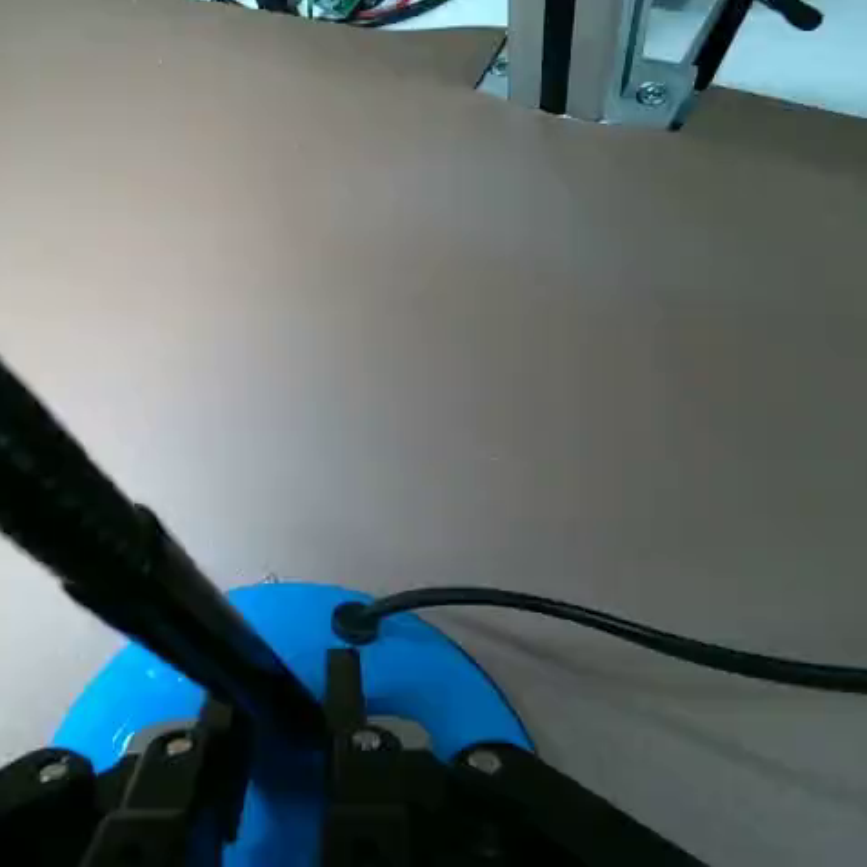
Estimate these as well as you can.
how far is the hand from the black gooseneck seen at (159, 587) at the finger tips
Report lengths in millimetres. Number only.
93

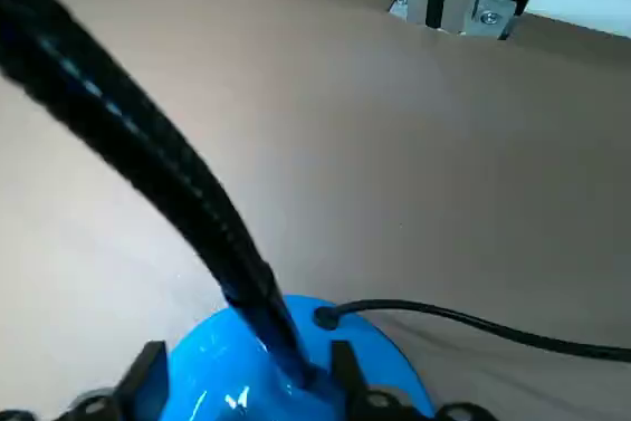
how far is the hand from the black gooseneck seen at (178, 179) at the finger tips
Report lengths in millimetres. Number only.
110

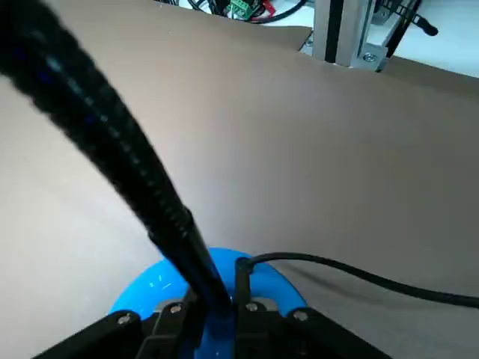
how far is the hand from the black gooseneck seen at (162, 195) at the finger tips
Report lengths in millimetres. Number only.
110

